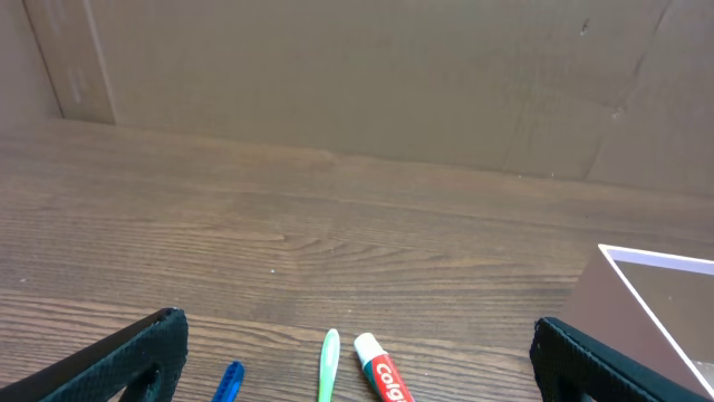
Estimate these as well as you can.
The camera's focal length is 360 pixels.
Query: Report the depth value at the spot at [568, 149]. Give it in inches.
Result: approximately 23.3 inches
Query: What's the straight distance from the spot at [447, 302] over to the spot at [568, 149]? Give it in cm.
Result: approximately 40.6 centimeters
